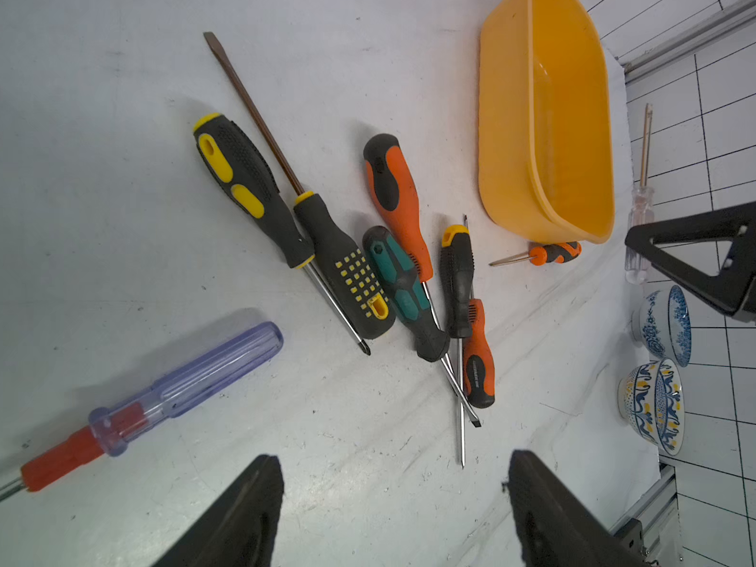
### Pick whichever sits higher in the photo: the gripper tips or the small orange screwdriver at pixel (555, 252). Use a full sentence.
In the photo, the small orange screwdriver at pixel (555, 252) appears higher than the gripper tips.

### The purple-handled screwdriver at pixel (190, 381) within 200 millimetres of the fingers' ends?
yes

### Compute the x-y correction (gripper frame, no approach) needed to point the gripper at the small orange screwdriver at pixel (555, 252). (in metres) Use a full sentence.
The alignment correction needed for the small orange screwdriver at pixel (555, 252) in the gripper's frame is 0.193 metres right and 0.048 metres down.

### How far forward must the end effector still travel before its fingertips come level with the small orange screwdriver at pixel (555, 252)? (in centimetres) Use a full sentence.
Moving straight along its axis, the tool tip reaches the level of the small orange screwdriver at pixel (555, 252) after 27.1 centimetres.

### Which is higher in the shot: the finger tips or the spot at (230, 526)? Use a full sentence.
In the shot, the finger tips appear higher than the spot at (230, 526).

